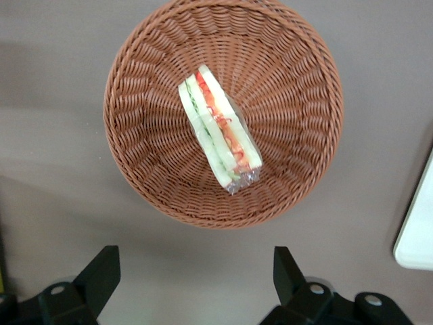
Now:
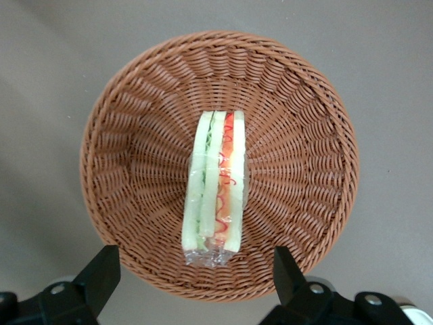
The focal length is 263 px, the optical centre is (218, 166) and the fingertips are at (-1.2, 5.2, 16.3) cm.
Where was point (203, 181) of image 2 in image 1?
[208, 134]
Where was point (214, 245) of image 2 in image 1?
[242, 171]
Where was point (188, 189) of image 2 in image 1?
[201, 146]
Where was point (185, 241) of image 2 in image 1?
[220, 181]
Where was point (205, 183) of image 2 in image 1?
[210, 135]
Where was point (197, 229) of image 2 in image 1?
[223, 168]
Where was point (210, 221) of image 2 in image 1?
[229, 157]
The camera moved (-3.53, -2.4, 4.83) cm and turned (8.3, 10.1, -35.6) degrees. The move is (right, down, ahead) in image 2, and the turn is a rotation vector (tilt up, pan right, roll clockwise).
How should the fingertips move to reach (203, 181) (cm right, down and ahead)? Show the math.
In image 1: (208, 134)
Lens distortion: small
With the camera's turn undone = (208, 134) rotated by (-8.3, -10.1, 35.6) degrees = (173, 156)
Shift in x = 173 − 203 = -30 px
Pixels from centre = 173 − 218 = -45 px
Depth = (focal length × move right − pixels from centre × move ahead) ÷ shift = (263 × (-3.53) − (-45) × 4.83) ÷ (-30) = (-928.39 − (-217.35)) ÷ (-30) = -711.04 ÷ (-30) = 23.7 cm
Right of the camera = (x − centre x) × depth ÷ focal length = (203 − 218) × 23.7 ÷ 263 = -1.4 cm
Down from the camera = (y − centre y) × depth ÷ focal length = (181 − 166) × 23.7 ÷ 263 = 1.4 cm
Offset = (right, down, depth) − fingertips = (-1.4, 1.4, 23.7) − (-1.2, 5.2, 16.3) = (-0.2, -3.8, 7.4) cm
Is that point where the fingertips would close? no
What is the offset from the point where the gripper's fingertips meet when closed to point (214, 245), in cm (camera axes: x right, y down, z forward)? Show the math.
In image 1: (242, 171)
Lens distortion: small
With the camera's turn undone = (242, 171) rotated by (-8.3, -10.1, 35.6) degrees = (179, 206)
Shift in y = 206 − 245 = -39 px
Pixels from centre = 206 − 166 = 40 px
Depth = (focal length × move down − pixels from centre × move ahead) ÷ shift = (263 × (-2.4) − 40 × 4.83) ÷ (-39) = (-631.2 − 193.2) ÷ (-39) = -824.4 ÷ (-39) = 21.1 cm
Right of the camera = (x − centre x) × depth ÷ focal length = (214 − 218) × 21.1 ÷ 263 = -0.3 cm
Down from the camera = (y − centre y) × depth ÷ focal length = (245 − 166) × 21.1 ÷ 263 = 6.3 cm
Offset = (right, down, depth) − fingertips = (-0.3, 6.3, 21.1) − (-1.2, 5.2, 16.3) = (0.9, 1.1, 4.8) cm
Is that point where the fingertips would close? no
